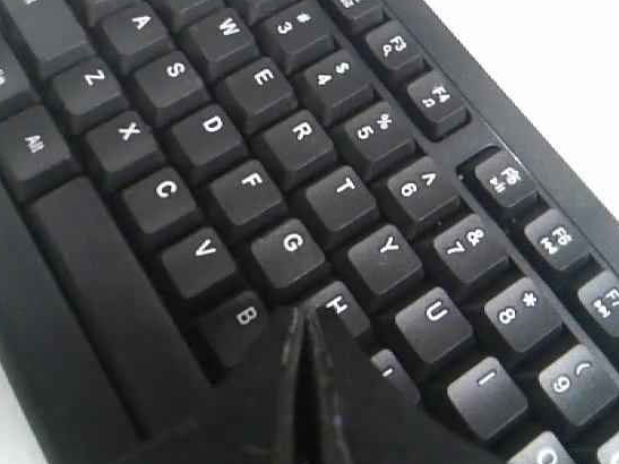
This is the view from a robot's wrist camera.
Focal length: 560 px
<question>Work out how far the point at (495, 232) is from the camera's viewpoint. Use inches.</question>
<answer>5.5 inches</answer>
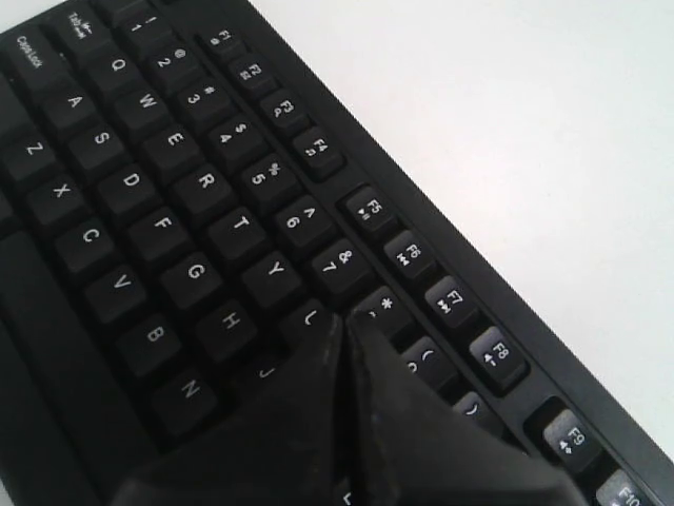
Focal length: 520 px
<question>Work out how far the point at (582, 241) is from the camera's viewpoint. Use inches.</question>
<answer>7.4 inches</answer>
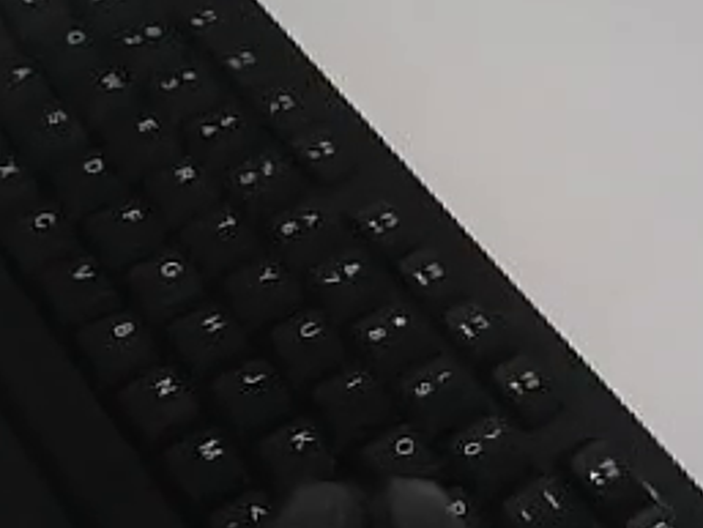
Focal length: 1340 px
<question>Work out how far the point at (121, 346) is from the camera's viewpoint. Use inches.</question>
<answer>12.5 inches</answer>
